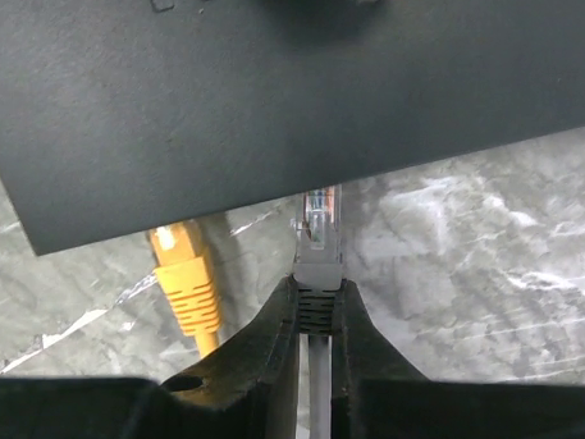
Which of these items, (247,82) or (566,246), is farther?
(566,246)

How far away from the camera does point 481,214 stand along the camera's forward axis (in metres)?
0.144

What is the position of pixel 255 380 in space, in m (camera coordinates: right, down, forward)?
(-0.005, 0.024, 0.076)

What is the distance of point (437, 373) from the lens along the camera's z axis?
160 mm

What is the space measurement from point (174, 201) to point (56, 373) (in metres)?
0.082

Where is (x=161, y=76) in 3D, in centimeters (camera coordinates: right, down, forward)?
(-2.7, -3.0, 10.8)

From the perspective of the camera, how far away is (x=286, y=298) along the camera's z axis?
0.404 feet

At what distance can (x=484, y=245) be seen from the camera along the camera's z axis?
14.7 cm

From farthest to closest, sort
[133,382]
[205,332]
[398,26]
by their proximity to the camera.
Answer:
[205,332]
[398,26]
[133,382]

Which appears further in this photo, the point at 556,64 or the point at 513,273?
the point at 513,273

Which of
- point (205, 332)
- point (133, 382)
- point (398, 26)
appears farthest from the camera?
point (205, 332)

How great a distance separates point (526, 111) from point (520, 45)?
1.5 cm

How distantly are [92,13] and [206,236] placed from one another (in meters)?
0.064

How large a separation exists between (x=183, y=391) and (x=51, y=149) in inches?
2.68

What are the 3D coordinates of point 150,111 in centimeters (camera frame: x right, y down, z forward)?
(-3.0, -2.3, 11.0)

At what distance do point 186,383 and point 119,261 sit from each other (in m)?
0.083

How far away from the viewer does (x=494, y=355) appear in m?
0.158

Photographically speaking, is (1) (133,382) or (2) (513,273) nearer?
(1) (133,382)

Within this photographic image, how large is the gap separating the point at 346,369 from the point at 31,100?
8.5 centimetres

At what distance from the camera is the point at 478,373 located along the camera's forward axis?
16.0 centimetres

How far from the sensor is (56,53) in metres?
0.107

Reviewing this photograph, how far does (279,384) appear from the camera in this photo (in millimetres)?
74

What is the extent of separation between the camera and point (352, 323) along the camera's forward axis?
10.5cm
